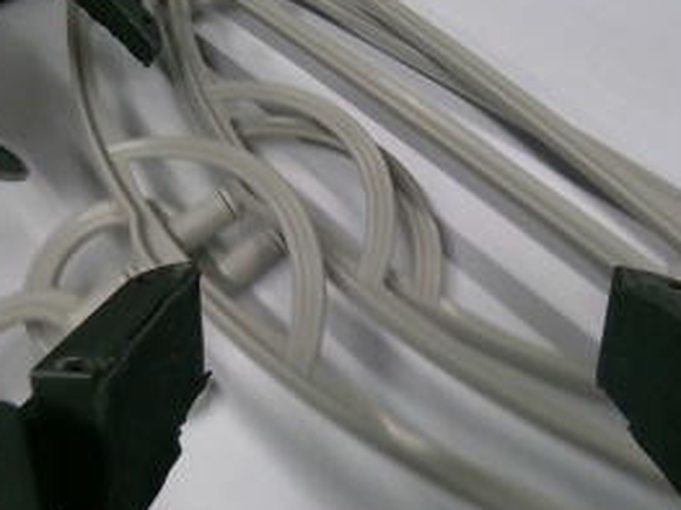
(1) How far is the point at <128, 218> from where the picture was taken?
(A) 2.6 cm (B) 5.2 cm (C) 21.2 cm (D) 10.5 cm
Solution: C
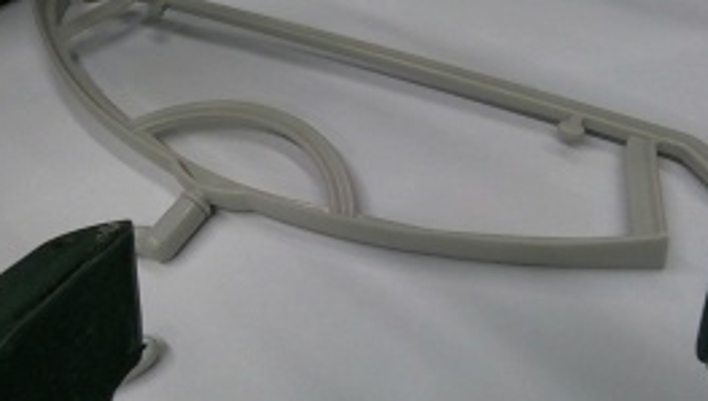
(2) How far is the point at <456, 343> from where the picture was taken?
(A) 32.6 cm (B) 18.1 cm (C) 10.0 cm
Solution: B
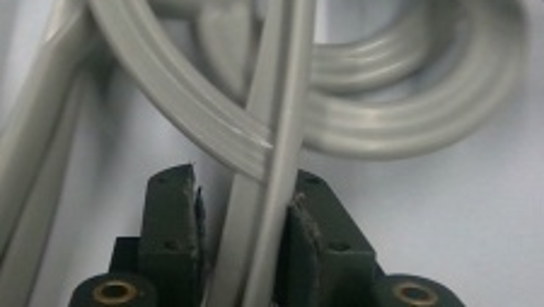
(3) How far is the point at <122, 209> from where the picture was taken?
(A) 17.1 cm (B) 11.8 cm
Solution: B
